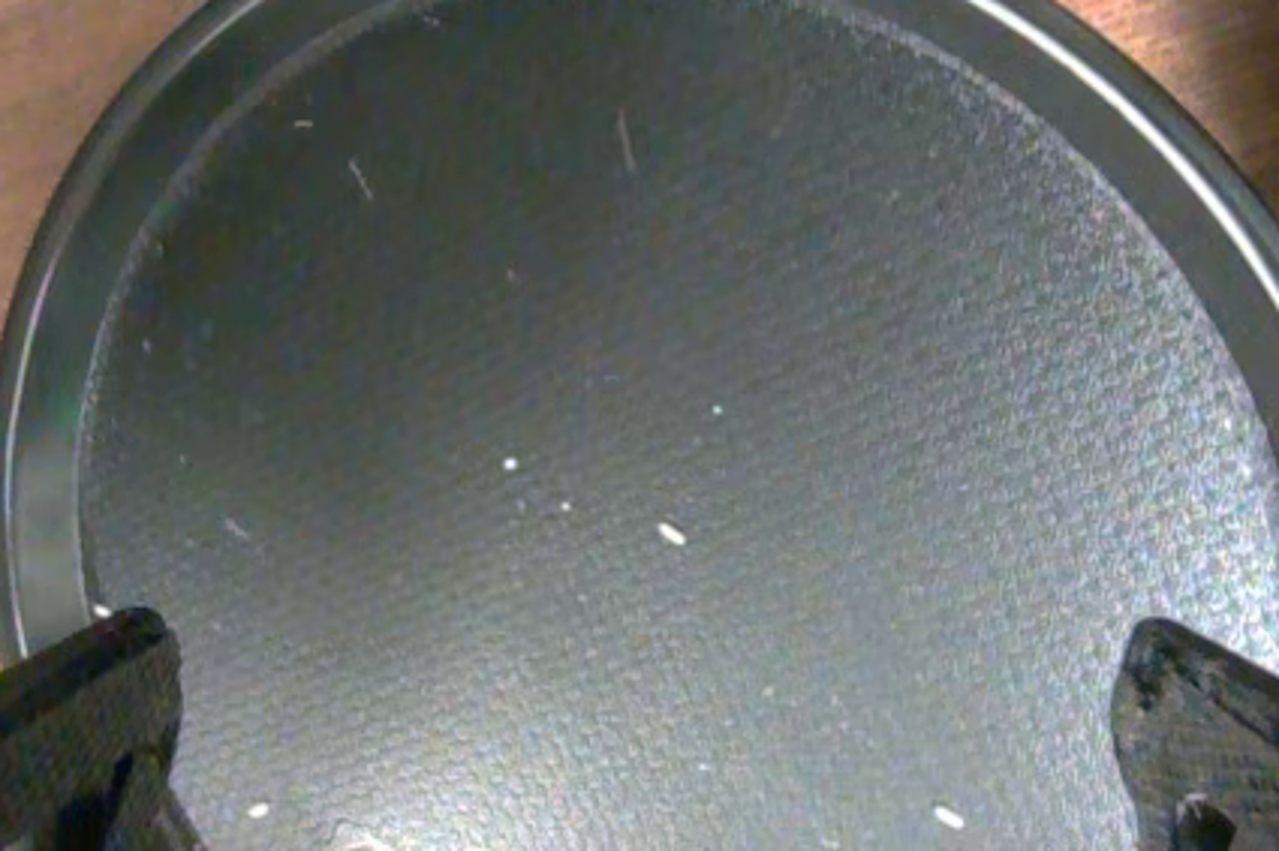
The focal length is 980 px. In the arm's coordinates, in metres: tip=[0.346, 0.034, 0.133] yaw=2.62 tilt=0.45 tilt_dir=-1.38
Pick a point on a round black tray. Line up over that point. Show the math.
Round black tray: at (681, 371)
Spot straight below the gripper: (826, 406)
Error right in the image ≈ -0.035 m
Error up in the image ≈ 0.006 m
Image right, in the arm's axes = (cos(yaw), sin(yaw)) = (cos(2.62), sin(2.62)) = (-0.867, 0.498)
Image up, in the arm's axes = (-sin(yaw), cos(yaw)) = (-0.498, -0.867)
Move = error right × image right + error up × image up = -0.035 × (-0.867, 0.498) + 0.006 × (-0.498, -0.867) = (0.027, -0.023) m
New position = tip + move = (0.346, 0.034) + (0.027, -0.023) = (0.373, 0.011) m
Distance to move = √(0.027² + (-0.023)²) = 0.035 m
Lined up before moving (within 0.02 m)? 0.035 ≥ 0.02, so no
